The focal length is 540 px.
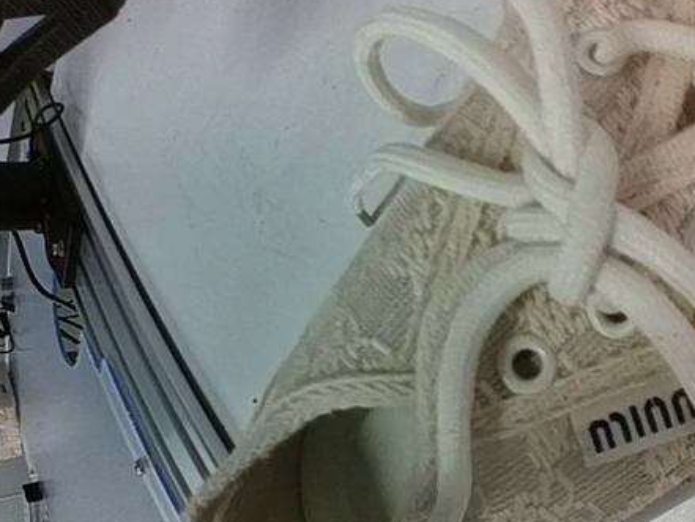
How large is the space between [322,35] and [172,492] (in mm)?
247

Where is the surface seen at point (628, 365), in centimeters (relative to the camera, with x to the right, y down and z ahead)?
(4.0, 1.4, 6.9)

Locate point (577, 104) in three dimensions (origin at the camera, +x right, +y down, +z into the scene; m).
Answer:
(0.028, -0.020, 0.062)

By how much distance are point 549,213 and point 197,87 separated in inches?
9.61

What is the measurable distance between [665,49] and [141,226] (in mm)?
315

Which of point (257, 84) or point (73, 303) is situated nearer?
point (257, 84)

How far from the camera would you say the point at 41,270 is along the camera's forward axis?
19.05 inches

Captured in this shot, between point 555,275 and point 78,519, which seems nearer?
point 555,275

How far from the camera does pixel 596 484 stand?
7.2 centimetres

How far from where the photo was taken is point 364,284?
3.70 inches

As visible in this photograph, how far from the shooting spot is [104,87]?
388 millimetres

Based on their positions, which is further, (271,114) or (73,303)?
(73,303)

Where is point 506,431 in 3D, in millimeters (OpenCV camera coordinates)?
(24, 26, 78)

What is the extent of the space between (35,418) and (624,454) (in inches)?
28.20

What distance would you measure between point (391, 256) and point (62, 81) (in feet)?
1.783

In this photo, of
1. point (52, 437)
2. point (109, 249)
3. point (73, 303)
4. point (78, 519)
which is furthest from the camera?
point (52, 437)

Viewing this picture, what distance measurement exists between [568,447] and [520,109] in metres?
0.049

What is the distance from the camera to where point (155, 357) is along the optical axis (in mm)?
292

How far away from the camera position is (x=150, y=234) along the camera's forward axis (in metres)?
0.315

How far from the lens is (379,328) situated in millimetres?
90

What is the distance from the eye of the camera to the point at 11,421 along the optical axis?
0.698 metres

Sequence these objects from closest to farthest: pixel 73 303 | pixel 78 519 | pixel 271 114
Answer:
pixel 271 114 → pixel 73 303 → pixel 78 519

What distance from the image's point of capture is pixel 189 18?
0.278m
